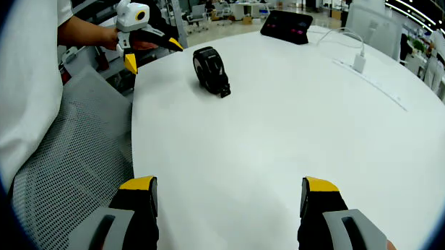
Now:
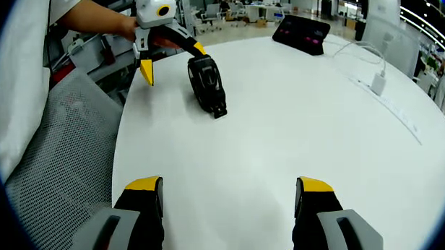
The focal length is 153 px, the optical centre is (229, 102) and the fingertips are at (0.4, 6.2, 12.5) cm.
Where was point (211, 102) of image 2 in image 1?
[216, 85]
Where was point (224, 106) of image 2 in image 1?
[228, 87]
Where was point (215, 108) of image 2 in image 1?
[221, 89]
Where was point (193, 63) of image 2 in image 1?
[198, 53]
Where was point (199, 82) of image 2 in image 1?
[205, 69]
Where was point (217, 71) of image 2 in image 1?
[220, 59]
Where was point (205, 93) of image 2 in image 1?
[211, 78]
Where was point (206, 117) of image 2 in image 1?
[213, 98]
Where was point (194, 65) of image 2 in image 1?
[200, 55]
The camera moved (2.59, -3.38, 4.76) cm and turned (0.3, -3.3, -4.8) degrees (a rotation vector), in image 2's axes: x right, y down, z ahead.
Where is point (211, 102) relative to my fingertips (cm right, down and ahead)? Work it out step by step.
Match in image 1: (216, 85)
Lens distortion: small
With the camera's turn undone = (216, 85) rotated by (-0.3, 3.3, 4.8) degrees = (226, 85)
Shift in y = 85 - 102 = -17 px
Pixels from centre = 85 - 102 = -17 px
Depth = (focal length * move down - pixels from centre * move ahead) / shift = (153 * (-3.38) - (-17) * 4.76) / (-17) = (-517.14 - (-80.92)) / (-17) = -436.22 / (-17) = 25.7 cm
Right of the camera = (x - centre x) * depth / focal length = (211 - 229) * 25.7 / 153 = -3.0 cm
Down from the camera = (y - centre y) * depth / focal length = (102 - 102) * 25.7 / 153 = 0.0 cm
From the fingertips = (right, down, depth) - fingertips = (-3.0, 0.0, 25.7) - (0.4, 6.2, 12.5) = (-3.4, -6.2, 13.2) cm
Would the fingertips close on that exact spot? no
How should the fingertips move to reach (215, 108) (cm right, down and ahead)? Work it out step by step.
Match in image 1: (221, 89)
Lens distortion: small
With the camera's turn undone = (221, 89) rotated by (-0.3, 3.3, 4.8) degrees = (231, 90)
Shift in y = 90 - 108 = -18 px
Pixels from centre = 90 - 102 = -12 px
Depth = (focal length * move down - pixels from centre * move ahead) / shift = (153 * (-3.38) - (-12) * 4.76) / (-18) = (-517.14 - (-57.12)) / (-18) = -460.02 / (-18) = 25.6 cm
Right of the camera = (x - centre x) * depth / focal length = (215 - 229) * 25.6 / 153 = -2.3 cm
Down from the camera = (y - centre y) * depth / focal length = (108 - 102) * 25.6 / 153 = 1.0 cm
From the fingertips = (right, down, depth) - fingertips = (-2.3, 1.0, 25.6) - (0.4, 6.2, 12.5) = (-2.7, -5.2, 13.1) cm
Would the fingertips close on that exact spot? no
